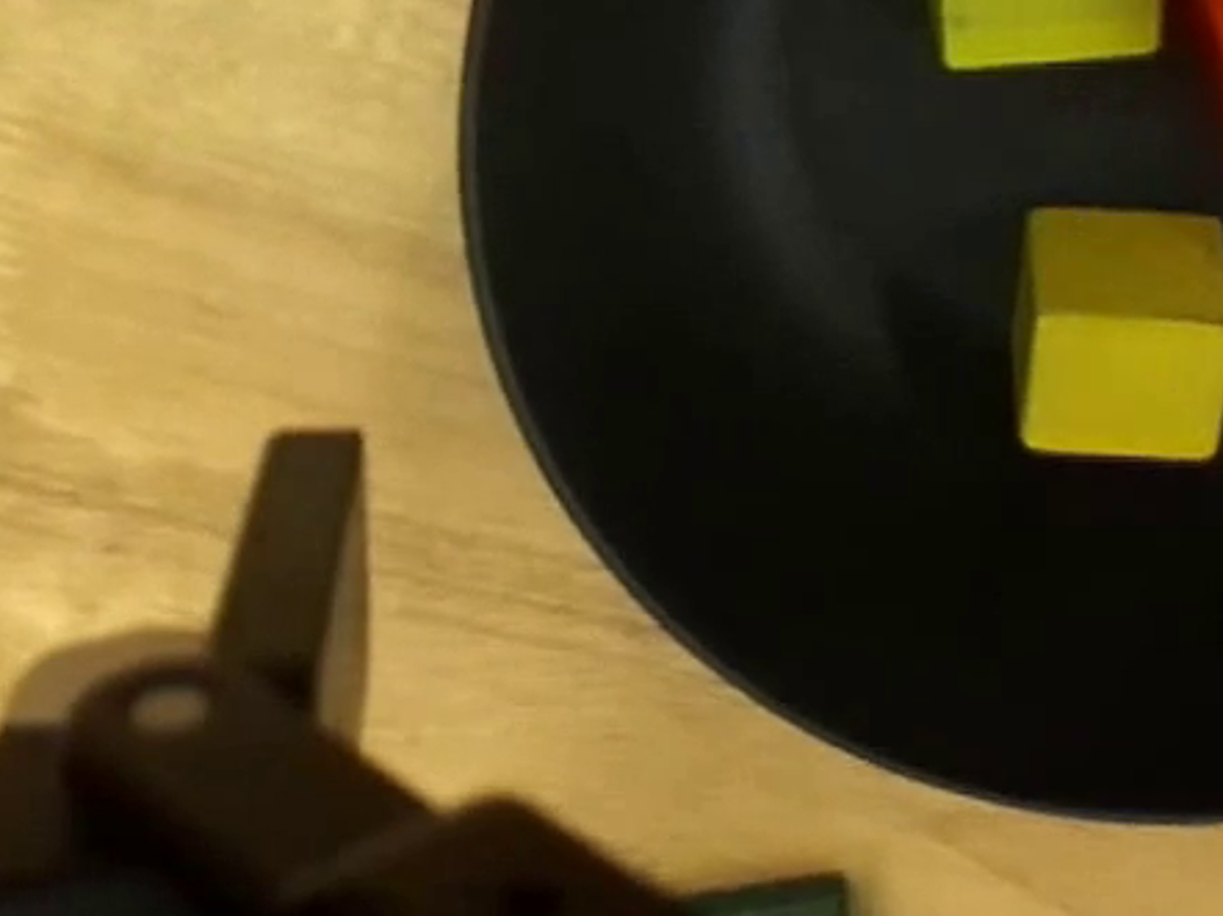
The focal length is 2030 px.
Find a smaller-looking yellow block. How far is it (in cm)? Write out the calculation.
Position in the image: (1130, 330)
Edges: (1122, 455), (1137, 214)
Span in the image = sqrt((1137 - 1122)^2 + (455 - 214)^2) = 241 px
Real span: about 3.4 cm
Distance = focal length * real span / span in the image = 2030 * 3.4 / 241 = 28.6 cm
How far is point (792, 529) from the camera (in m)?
0.275
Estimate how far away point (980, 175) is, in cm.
29.1
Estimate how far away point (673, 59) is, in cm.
27.2
